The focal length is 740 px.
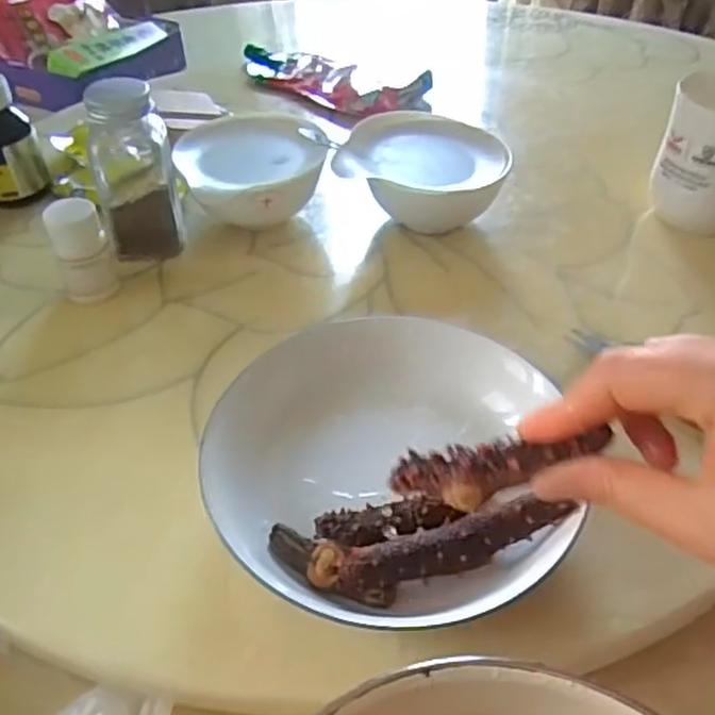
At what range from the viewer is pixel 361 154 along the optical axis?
521 millimetres

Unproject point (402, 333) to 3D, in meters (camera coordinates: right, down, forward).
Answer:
(0.025, -0.013, 0.402)

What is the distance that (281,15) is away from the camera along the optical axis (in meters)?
1.59

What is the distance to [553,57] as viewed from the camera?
0.86 meters

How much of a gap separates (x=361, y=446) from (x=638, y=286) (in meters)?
0.24

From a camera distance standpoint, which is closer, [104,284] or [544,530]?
[544,530]

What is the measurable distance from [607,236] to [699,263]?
0.220ft

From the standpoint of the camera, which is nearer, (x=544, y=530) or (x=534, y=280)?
(x=544, y=530)

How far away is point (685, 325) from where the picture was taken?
1.581 feet

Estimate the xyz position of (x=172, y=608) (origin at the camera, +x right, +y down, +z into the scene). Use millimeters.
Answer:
(-85, 115, 340)

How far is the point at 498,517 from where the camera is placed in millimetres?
335

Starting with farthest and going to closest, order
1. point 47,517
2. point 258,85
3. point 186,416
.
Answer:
point 258,85, point 186,416, point 47,517

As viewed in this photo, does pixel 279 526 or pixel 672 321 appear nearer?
pixel 279 526

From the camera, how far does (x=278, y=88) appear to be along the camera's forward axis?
2.362 feet

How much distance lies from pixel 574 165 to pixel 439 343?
0.31m

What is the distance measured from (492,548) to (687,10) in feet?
4.63

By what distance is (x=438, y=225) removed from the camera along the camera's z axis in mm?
543

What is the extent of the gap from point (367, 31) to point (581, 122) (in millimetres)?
1022

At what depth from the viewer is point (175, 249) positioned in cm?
53.3

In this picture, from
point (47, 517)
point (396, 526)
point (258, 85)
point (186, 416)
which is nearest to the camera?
point (396, 526)

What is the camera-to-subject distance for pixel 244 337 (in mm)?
469

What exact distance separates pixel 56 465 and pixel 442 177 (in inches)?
12.14

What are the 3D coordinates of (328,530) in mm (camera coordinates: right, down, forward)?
(-13, 79, 340)
